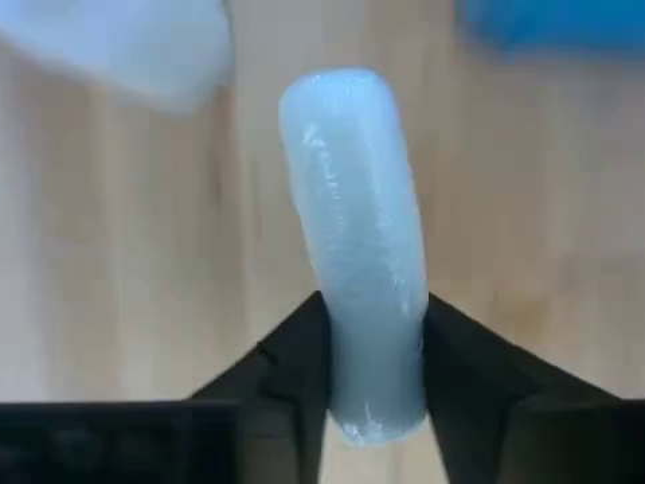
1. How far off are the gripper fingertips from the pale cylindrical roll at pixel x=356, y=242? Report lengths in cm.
I estimate 2.8 centimeters.
